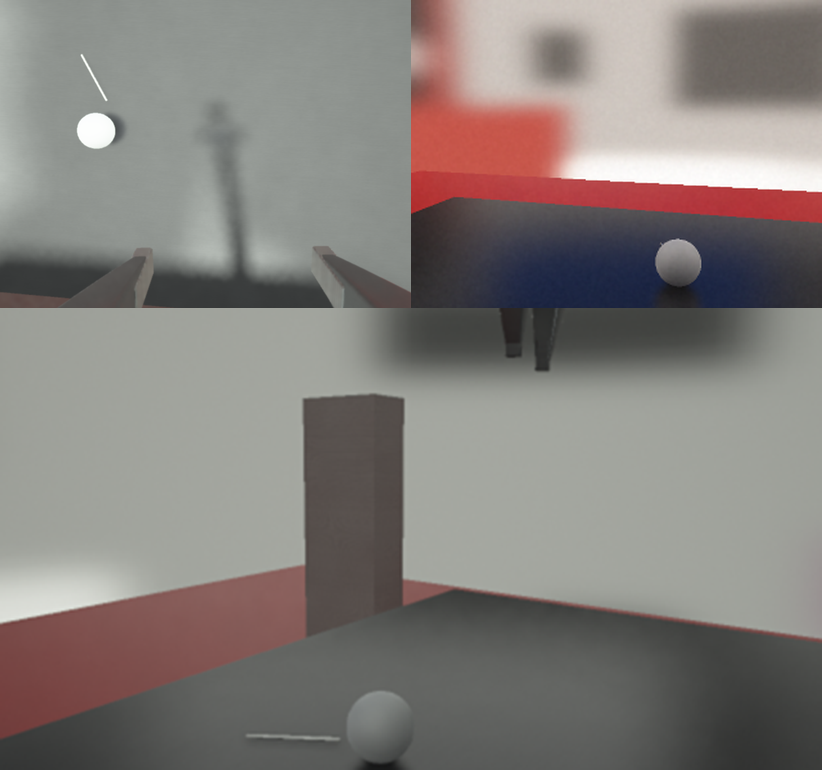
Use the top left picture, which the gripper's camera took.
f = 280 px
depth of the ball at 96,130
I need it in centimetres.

roughly 42.5 cm

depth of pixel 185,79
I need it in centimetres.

roughly 46.2 cm

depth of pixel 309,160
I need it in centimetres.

roughly 47.3 cm

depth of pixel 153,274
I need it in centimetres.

roughly 51.5 cm

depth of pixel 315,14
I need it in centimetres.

roughly 44.0 cm

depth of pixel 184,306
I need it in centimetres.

roughly 52.2 cm

